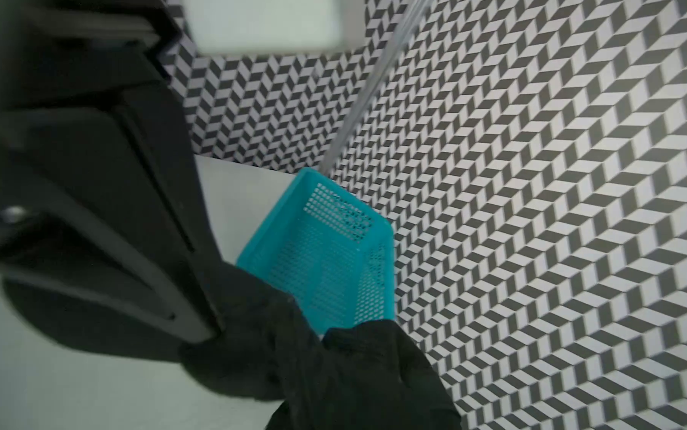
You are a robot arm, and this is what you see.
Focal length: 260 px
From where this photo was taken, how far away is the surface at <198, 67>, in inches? 19.6in
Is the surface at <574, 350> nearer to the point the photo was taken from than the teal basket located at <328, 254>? Yes
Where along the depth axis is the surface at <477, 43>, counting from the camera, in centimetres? 50.5cm
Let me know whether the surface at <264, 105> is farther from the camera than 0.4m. Yes
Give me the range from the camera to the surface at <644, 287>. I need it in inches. 12.6in
